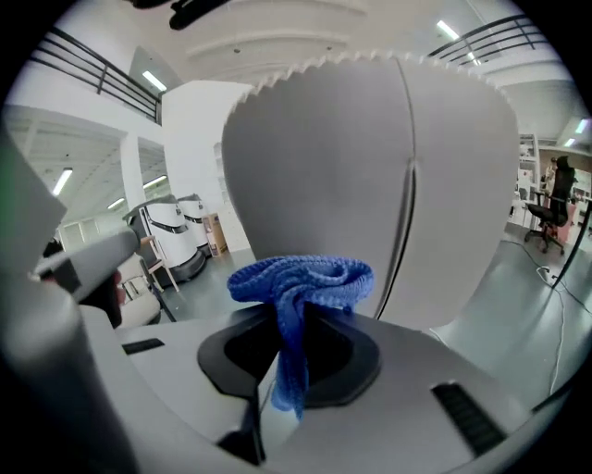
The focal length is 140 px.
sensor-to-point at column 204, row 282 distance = 4.5 feet
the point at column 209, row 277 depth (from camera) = 4.9 feet
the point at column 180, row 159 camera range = 6.4 feet
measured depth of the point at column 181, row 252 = 4.6 feet
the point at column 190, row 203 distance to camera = 6.0 feet
